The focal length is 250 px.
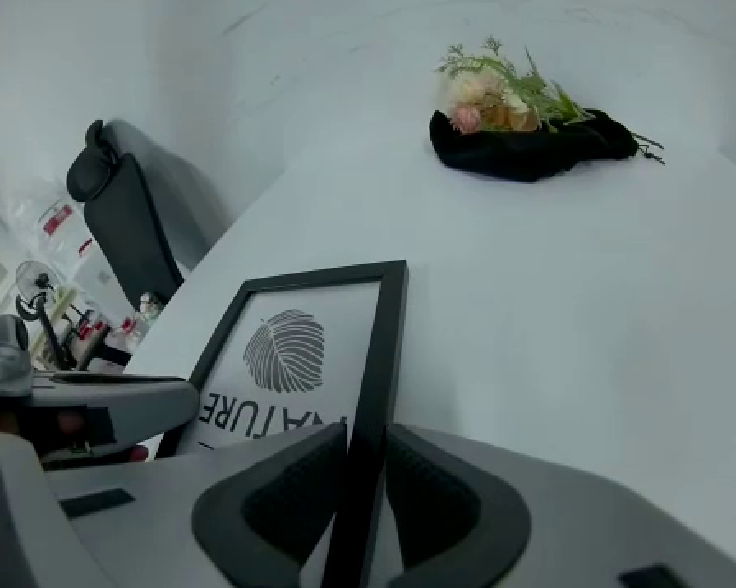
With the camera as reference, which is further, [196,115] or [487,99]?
[196,115]

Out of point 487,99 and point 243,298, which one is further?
point 487,99

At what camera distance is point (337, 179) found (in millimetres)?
366

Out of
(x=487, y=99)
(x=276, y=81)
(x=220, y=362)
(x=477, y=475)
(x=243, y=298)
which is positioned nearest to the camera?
(x=477, y=475)

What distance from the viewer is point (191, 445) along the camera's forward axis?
0.13 metres

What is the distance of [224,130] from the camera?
458 millimetres

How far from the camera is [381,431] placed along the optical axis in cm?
10.9

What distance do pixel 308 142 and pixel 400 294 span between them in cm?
44.9

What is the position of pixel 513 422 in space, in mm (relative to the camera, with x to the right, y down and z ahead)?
(70, 61, 101)

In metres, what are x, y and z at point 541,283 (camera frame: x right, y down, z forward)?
(0.115, -0.008, 0.146)

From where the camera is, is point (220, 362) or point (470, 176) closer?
point (220, 362)

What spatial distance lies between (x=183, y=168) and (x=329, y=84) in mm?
483

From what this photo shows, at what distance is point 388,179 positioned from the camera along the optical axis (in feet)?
1.03

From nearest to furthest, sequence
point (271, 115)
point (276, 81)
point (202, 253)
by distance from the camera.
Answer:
point (276, 81), point (271, 115), point (202, 253)

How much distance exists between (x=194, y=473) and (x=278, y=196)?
427mm

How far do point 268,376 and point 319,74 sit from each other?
1.566 feet

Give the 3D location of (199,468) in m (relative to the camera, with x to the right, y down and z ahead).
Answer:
(-0.053, 0.055, 0.059)

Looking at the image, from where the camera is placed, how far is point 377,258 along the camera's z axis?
210 millimetres

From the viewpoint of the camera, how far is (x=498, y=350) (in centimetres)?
12.7

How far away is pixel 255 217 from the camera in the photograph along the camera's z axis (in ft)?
1.22

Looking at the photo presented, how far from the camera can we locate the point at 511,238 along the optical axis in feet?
0.59

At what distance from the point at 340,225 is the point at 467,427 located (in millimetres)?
226

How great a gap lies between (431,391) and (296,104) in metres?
0.52
